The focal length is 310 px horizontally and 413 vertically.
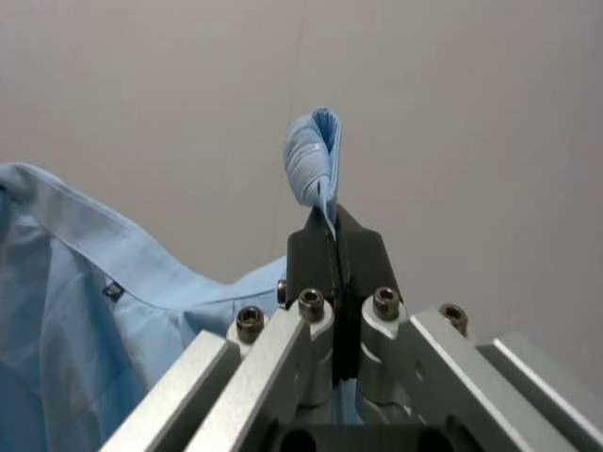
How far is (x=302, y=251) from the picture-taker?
0.370 ft

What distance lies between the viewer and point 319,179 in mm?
131

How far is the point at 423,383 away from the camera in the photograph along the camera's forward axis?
0.074m

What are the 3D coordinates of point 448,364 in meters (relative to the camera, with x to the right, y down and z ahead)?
(0.032, 0.022, 0.065)

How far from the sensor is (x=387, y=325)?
0.289 ft

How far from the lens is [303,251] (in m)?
0.113

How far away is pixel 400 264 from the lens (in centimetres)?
53.9

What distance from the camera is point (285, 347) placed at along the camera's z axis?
0.073m

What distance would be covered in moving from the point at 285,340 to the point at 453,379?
3.8 cm

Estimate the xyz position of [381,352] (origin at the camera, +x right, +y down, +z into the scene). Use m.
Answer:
(0.024, 0.027, 0.089)

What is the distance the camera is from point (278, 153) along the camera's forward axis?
1.967ft

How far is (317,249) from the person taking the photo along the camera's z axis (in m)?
0.113

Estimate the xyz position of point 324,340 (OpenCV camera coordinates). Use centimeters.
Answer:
(0.7, 2.5, 8.8)

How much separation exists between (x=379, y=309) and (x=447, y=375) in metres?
0.026

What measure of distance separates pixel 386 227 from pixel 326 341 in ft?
1.575
